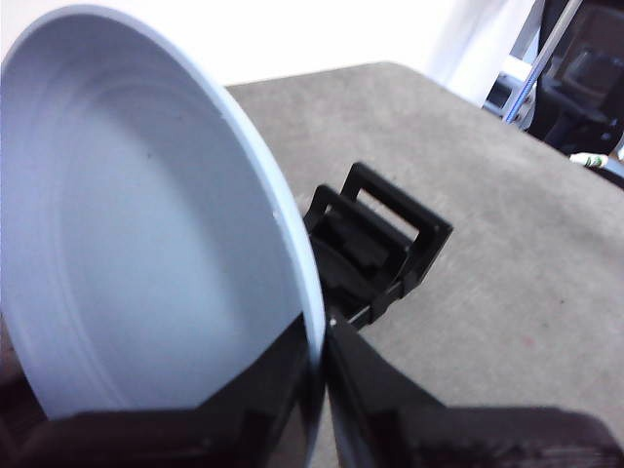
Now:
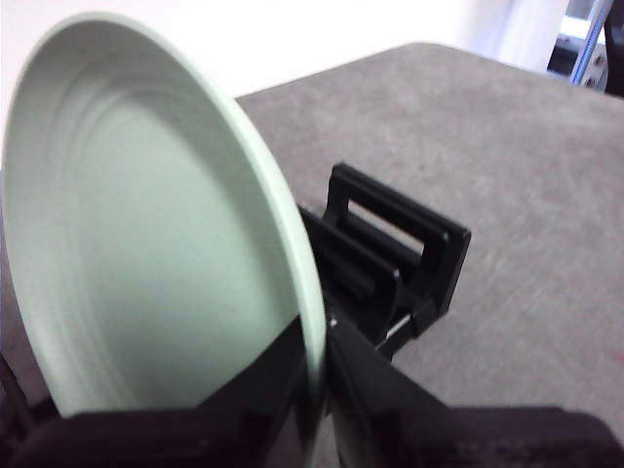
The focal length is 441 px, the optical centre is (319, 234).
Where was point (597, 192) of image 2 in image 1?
[521, 219]
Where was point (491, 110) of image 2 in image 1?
[448, 137]
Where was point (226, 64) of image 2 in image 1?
[232, 53]
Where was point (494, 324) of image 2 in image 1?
[445, 308]
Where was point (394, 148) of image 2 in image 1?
[372, 157]
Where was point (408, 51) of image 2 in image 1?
[382, 68]
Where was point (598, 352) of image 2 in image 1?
[513, 335]
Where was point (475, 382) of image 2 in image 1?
[431, 347]
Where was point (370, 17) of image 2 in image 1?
[356, 32]
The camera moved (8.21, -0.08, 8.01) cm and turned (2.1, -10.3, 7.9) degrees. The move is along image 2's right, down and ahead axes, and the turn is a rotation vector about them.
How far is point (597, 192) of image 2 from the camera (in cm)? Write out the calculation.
Same point in image 1: (521, 219)
Lens distortion: small
With the camera's turn undone = (521, 219) rotated by (-2.1, 10.3, -7.9) degrees = (623, 198)
Shift in x = 623 − 597 = 26 px
Pixels from centre = 623 − 319 = 304 px
Depth = (focal length × move right − pixels from centre × move ahead) ÷ shift = (441 × 8.21 − 304 × 8.01) ÷ 26 = (3620.61 − 2435.04) ÷ 26 = 1185.57 ÷ 26 = 45.6 cm
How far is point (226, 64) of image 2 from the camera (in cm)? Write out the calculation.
Same point in image 1: (232, 53)
Lens distortion: small
With the camera's turn undone = (232, 53) rotated by (-2.1, 10.3, -7.9) degrees = (291, 83)
Shift in x = 291 − 226 = 65 px
Pixels from centre = 291 − 319 = -28 px
Depth = (focal length × move right − pixels from centre × move ahead) ÷ shift = (441 × 8.21 − (-28) × 8.01) ÷ 65 = (3620.61 − (-224.28)) ÷ 65 = 3844.89 ÷ 65 = 59.2 cm
